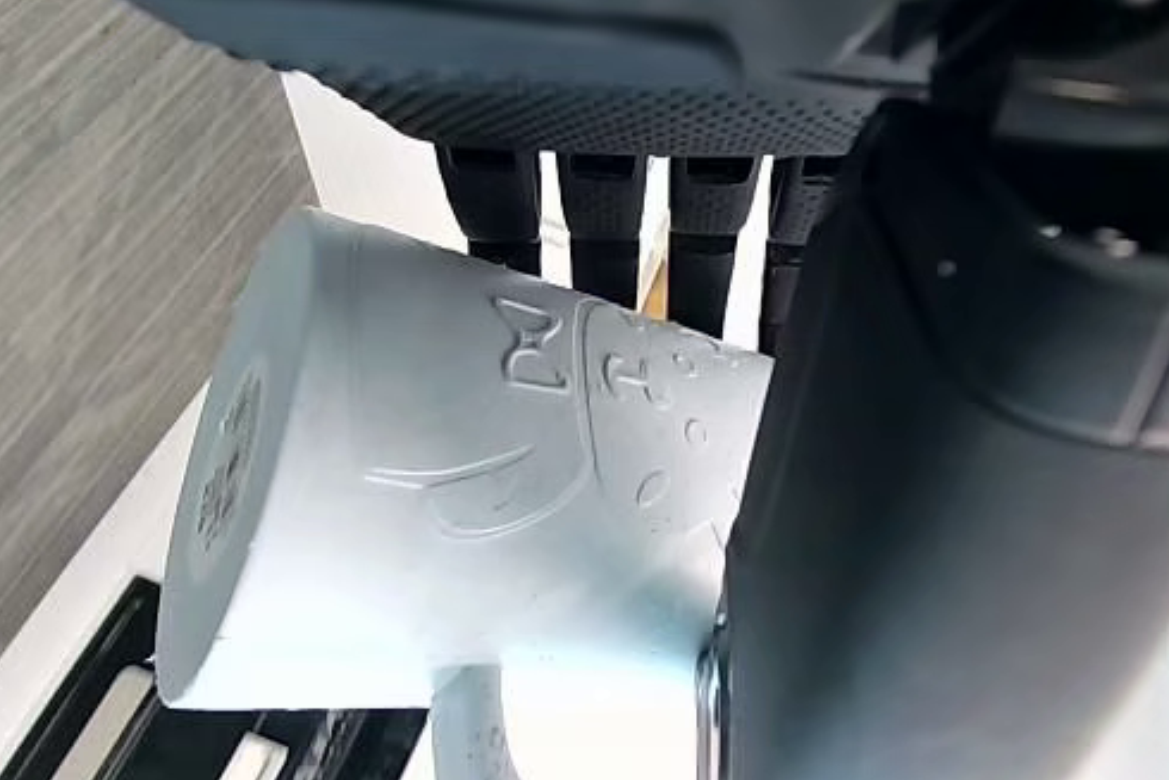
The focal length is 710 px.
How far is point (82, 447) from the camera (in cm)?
124.0
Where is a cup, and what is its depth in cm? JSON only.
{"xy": [421, 497], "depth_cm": 8.2}
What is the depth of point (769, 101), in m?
0.077
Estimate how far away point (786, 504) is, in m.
0.059
